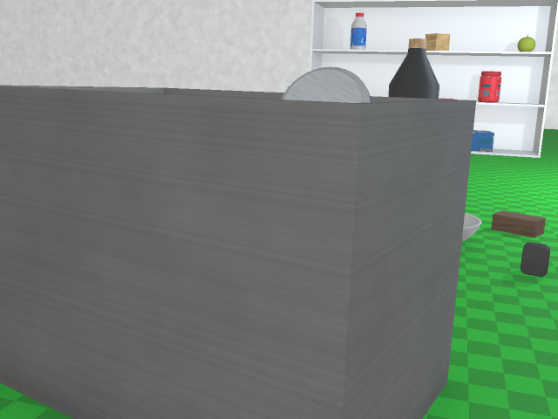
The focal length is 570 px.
<question>i need the depth for the charger located at (535, 259)
Report lengths in cm. Format: JSON</question>
<answer>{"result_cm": 72.1}</answer>
<question>Along the viewing direction, how far away is the surface at (428, 78) (cm)? Format: JSON</question>
<answer>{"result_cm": 98.6}</answer>
<question>Next: depth of the surface at (444, 79) minus depth of the block located at (518, 223). Report lengths in cm. Format: JSON</question>
<answer>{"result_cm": 130.6}</answer>
<question>Is the surface at (483, 156) farther from the camera than the surface at (359, 309), or is it the other way around? Format: JSON</question>
<answer>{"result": "surface at (483, 156)"}</answer>
<question>Of the surface at (429, 83) and the surface at (285, 281), which is a longer way from the camera? Format: JSON</question>
<answer>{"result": "surface at (429, 83)"}</answer>
